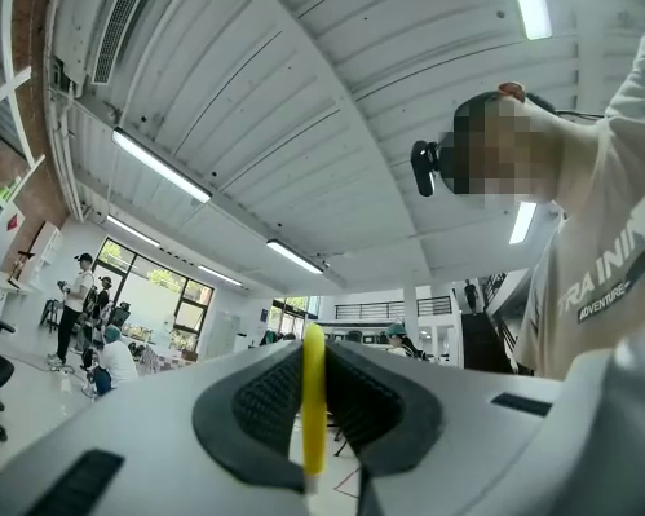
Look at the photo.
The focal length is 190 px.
point (476, 267) z distance from camera: 11 ft
point (238, 118) distance from viewpoint: 5 ft
farther from lens, point (372, 252) or point (436, 115): point (372, 252)
measured depth of point (167, 91): 3 ft
